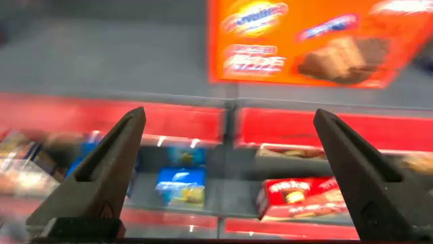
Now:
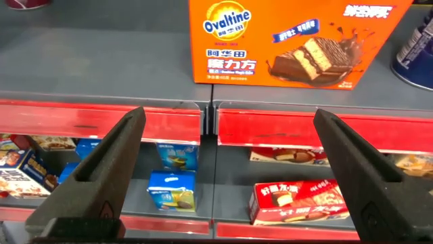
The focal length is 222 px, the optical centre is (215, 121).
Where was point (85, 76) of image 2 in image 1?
[102, 70]
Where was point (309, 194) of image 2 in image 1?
[320, 190]
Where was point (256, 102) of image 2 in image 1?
[282, 100]
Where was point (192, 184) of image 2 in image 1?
[202, 179]
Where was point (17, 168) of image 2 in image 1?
[28, 159]
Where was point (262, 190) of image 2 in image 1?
[273, 187]
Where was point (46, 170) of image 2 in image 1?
[56, 162]
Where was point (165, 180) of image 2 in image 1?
[176, 175]
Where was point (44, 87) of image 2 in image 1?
[60, 81]
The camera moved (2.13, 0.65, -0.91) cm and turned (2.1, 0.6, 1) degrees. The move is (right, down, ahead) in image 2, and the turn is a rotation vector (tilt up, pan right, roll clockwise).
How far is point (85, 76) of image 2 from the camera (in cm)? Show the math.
Match in image 1: (102, 70)
Lens distortion: small
Corrected for the turn = (102, 70) rotated by (-2.1, -0.6, -1) degrees = (99, 80)
Disparity in x = 99 − 85 = 14 px
Pixels from centre = 99 − 215 = -116 px
Depth = (focal length × move right − pixels from centre × move ahead) ÷ disparity = (222 × 2.13 − (-116) × (-0.91)) ÷ 14 = (472.86 − 105.56) ÷ 14 = 367.3 ÷ 14 = 26.2 cm
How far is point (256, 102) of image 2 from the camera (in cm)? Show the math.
Match in image 1: (282, 100)
Lens distortion: small
Corrected for the turn = (282, 100) rotated by (-2.1, -0.6, -1) degrees = (279, 107)
Disparity in x = 279 − 256 = 23 px
Pixels from centre = 279 − 215 = 64 px
Depth = (focal length × move right − pixels from centre × move ahead) ÷ disparity = (222 × 2.13 − 64 × (-0.91)) ÷ 23 = (472.86 − (-58.24)) ÷ 23 = 531.1 ÷ 23 = 23.1 cm
